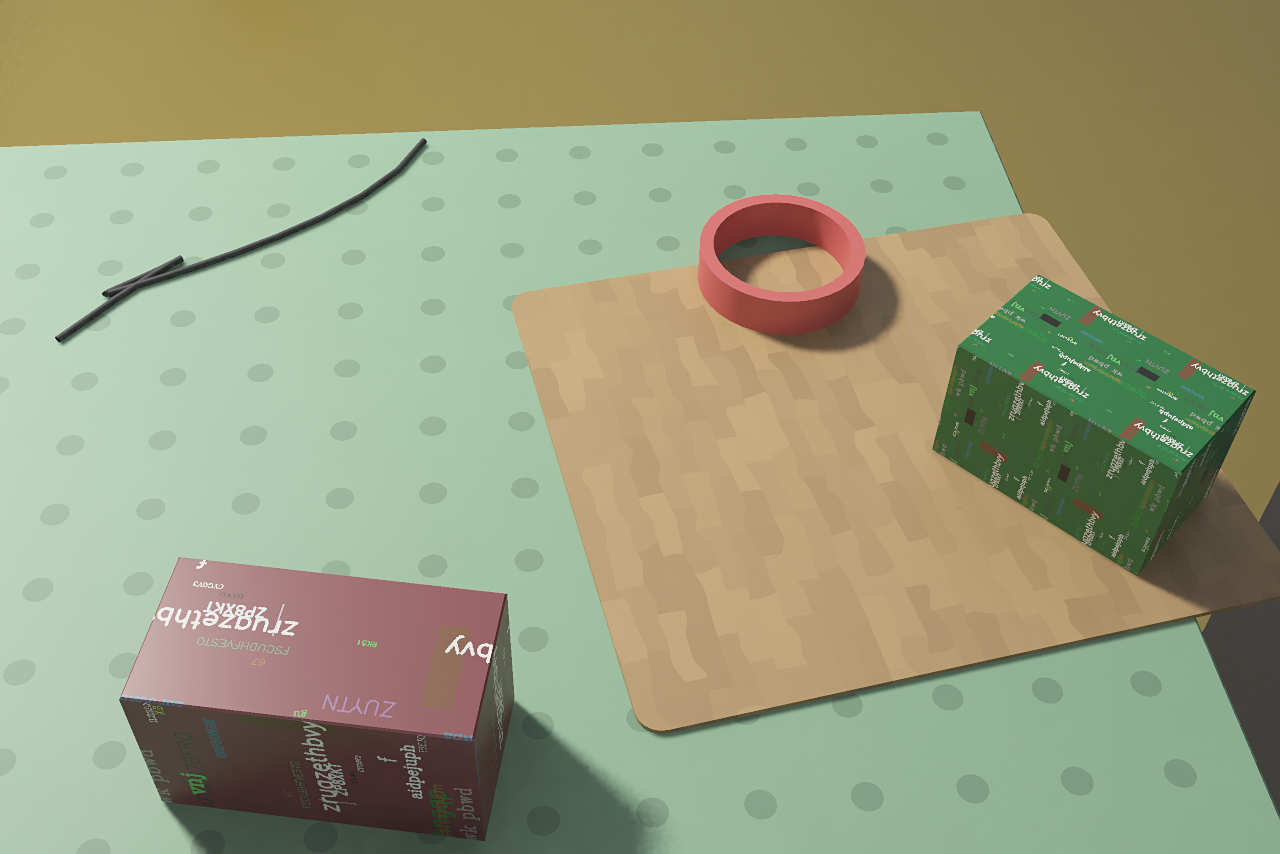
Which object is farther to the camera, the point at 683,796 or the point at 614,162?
the point at 614,162

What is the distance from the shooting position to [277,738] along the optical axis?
56.1 centimetres

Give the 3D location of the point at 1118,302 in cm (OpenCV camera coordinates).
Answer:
(59.7, -15.5, 186.2)

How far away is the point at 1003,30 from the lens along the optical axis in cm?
228.3

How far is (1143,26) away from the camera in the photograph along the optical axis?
2.299 meters

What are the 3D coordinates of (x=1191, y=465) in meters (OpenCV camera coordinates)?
(0.241, 0.017, 0.652)

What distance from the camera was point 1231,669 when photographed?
139.4 centimetres

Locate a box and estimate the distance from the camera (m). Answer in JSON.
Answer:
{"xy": [1089, 421], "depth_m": 0.665}

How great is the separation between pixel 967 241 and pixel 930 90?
138.1 centimetres

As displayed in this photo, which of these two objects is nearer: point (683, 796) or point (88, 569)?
point (683, 796)

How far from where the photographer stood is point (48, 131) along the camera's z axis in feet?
6.735

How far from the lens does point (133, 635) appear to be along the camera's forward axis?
0.666m

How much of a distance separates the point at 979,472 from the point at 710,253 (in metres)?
0.191

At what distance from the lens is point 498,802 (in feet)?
2.014

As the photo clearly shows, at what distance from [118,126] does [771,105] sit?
0.914m

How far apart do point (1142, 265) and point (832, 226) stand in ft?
3.949

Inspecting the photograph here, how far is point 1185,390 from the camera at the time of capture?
678 mm

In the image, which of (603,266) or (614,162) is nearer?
(603,266)
